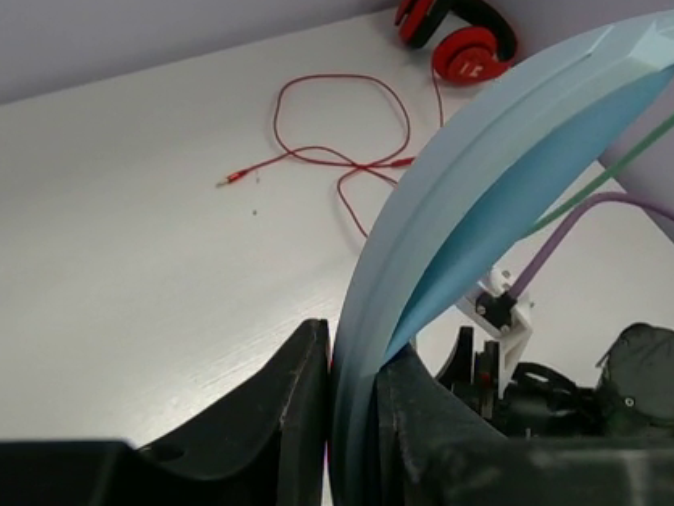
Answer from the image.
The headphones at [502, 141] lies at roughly 108 millimetres from the camera.
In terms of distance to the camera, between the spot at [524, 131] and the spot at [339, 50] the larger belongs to the spot at [339, 50].
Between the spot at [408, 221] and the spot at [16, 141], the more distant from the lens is the spot at [16, 141].
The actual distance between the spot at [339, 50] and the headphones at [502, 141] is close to 775 millimetres.
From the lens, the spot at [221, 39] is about 785 millimetres away.
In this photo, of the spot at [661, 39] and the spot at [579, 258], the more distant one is the spot at [579, 258].
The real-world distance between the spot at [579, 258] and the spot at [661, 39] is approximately 693 millimetres.
